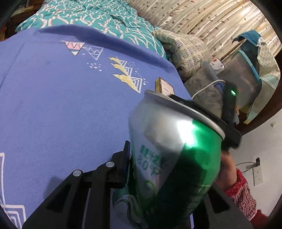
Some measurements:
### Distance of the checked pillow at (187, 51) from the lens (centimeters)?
54.5 centimeters

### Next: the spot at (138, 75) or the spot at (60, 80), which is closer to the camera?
The spot at (60, 80)

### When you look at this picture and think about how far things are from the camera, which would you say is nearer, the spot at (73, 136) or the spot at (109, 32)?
The spot at (73, 136)

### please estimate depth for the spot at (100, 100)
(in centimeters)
17.1 centimeters

